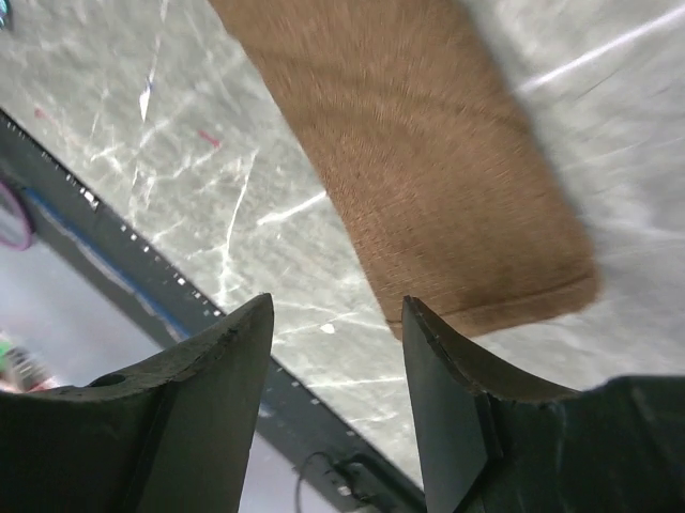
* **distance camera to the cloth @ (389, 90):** 16.4 cm
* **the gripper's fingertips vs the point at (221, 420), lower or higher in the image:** higher
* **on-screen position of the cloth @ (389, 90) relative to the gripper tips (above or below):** above
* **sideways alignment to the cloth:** 2.0 cm right
